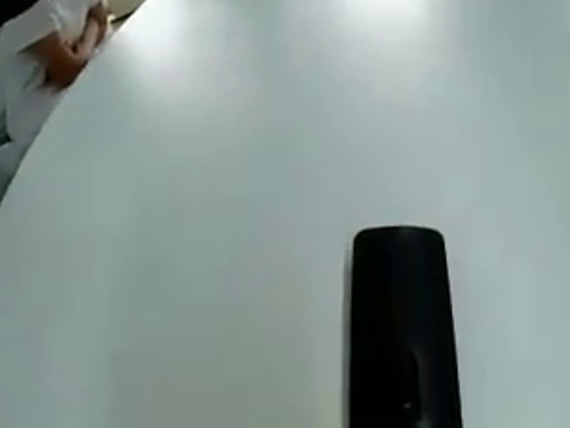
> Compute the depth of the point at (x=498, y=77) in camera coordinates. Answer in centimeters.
24.0 centimeters.
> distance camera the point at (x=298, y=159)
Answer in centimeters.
21.9 centimeters.
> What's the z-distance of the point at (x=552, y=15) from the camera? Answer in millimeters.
312 millimeters.
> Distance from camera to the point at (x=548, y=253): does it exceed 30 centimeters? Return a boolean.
False
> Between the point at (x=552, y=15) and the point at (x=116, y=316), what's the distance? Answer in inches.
18.0 inches.
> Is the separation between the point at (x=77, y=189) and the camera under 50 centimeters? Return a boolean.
True
